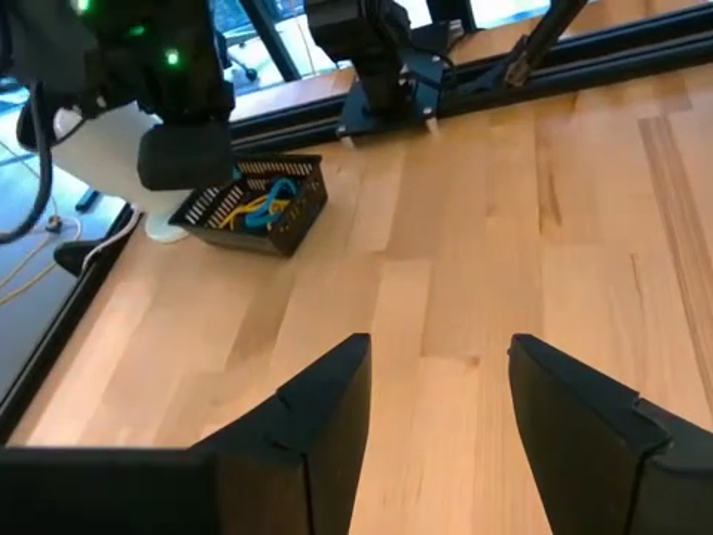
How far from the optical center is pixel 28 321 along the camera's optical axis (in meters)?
2.255

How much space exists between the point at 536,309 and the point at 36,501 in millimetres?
359

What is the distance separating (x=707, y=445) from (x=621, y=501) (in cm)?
1.3

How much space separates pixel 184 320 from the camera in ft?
1.689

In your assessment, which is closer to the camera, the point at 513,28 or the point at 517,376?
the point at 517,376

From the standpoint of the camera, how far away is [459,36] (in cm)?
64.7

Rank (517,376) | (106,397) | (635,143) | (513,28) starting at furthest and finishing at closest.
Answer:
1. (513,28)
2. (106,397)
3. (635,143)
4. (517,376)

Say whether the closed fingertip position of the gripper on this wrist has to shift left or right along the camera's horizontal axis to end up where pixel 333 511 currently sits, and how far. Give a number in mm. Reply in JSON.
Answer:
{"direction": "left", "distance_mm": 22}

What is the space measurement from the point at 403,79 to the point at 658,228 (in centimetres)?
32.4

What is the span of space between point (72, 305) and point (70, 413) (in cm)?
14.8

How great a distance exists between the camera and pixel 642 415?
0.213 feet

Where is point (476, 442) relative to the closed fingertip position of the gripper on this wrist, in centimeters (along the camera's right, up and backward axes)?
(6.2, -9.7, -20.8)

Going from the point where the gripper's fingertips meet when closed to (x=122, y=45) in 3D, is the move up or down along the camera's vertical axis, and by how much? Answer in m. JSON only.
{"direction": "up", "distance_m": 0.166}

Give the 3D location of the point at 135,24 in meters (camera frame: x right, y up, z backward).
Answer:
(-0.130, 0.144, -0.295)

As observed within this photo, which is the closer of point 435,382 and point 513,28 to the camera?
point 435,382

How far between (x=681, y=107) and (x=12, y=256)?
3168 mm

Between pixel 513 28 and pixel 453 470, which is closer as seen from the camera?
pixel 453 470

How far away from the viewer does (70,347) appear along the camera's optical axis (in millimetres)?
566

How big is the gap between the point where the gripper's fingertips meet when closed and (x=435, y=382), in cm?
25.8

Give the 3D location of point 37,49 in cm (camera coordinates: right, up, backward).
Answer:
(-17.5, 12.0, -27.9)

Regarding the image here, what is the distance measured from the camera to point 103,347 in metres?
0.543

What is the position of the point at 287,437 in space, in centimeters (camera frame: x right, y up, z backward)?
(-0.9, -2.2, -6.1)

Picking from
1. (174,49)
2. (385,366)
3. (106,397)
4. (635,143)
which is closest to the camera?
(174,49)

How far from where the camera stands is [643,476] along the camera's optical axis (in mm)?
55

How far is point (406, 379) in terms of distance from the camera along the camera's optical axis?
366 mm

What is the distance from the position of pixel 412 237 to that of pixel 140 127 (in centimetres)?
31.5

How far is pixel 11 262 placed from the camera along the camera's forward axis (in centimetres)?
269.8
